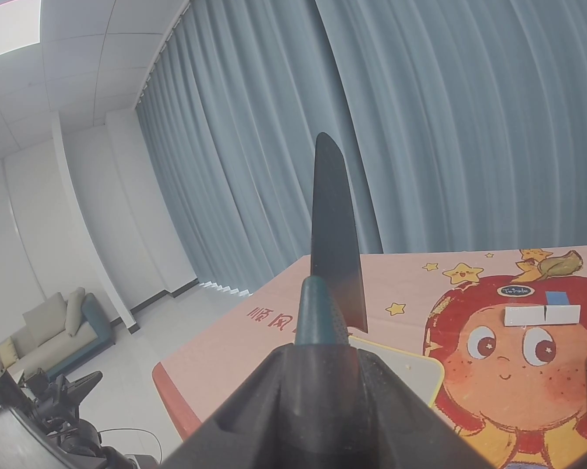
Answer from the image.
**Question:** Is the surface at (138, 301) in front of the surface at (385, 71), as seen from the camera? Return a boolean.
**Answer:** false

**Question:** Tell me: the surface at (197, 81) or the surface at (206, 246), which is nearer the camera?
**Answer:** the surface at (197, 81)

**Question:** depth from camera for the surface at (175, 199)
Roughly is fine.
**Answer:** 2.8 meters

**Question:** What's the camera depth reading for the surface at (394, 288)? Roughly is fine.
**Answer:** 0.4 meters

